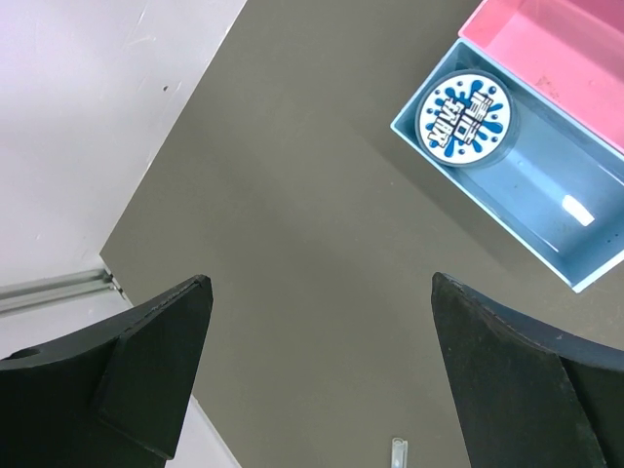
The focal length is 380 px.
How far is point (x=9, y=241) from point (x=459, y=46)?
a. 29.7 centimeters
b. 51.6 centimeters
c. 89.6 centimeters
b
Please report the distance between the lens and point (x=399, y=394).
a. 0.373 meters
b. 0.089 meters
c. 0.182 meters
a
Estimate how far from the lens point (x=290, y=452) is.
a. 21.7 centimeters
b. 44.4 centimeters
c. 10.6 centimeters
b
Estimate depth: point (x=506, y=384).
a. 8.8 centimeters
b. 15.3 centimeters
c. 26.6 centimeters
a
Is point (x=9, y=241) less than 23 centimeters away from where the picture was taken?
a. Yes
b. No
b
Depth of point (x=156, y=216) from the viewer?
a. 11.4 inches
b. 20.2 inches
b
